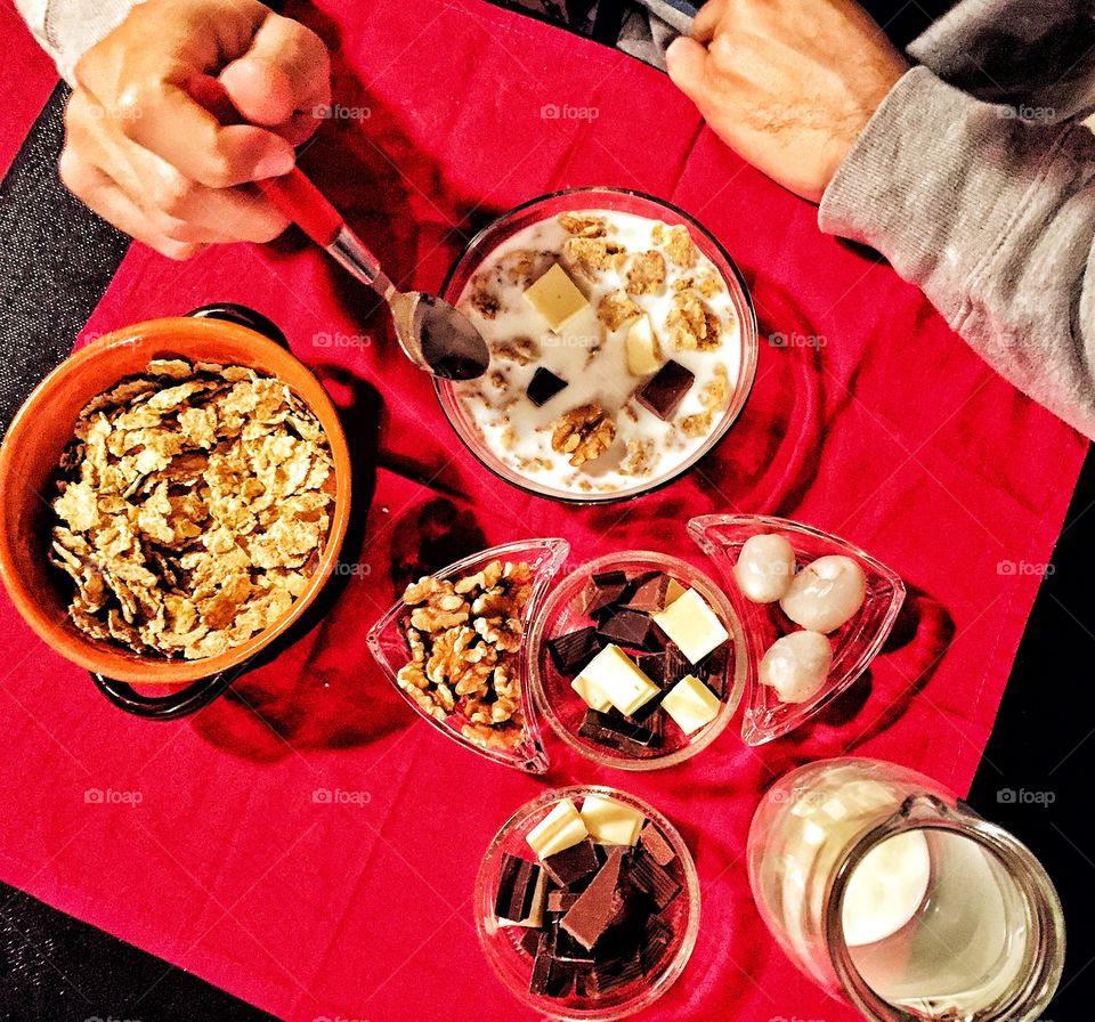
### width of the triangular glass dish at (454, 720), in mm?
93

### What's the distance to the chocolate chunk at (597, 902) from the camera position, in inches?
22.3

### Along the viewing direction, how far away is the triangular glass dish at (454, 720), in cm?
60.0

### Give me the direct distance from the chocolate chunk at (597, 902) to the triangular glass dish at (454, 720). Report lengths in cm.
10.2

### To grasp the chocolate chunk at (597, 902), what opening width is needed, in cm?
1.7

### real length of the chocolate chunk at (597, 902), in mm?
44

